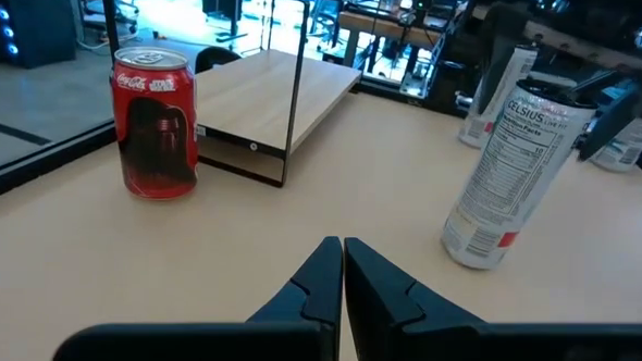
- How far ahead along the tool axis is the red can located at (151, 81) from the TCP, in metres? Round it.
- Roughly 0.17 metres ahead of the tips.
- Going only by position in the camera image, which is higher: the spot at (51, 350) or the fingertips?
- In the camera image, the fingertips appear higher than the spot at (51, 350).
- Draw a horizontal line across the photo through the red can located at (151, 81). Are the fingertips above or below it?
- In the photo, the fingertips are below the red can located at (151, 81).
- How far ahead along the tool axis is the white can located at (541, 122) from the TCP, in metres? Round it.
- Roughly 0.15 metres ahead of the tips.
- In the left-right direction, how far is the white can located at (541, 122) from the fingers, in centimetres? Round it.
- Roughly 15 centimetres right.
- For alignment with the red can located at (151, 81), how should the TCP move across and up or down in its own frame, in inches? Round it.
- The in-plane displacement from the gripper axis to the red can located at (151, 81) amounts to 5 inches left and 2 inches up.
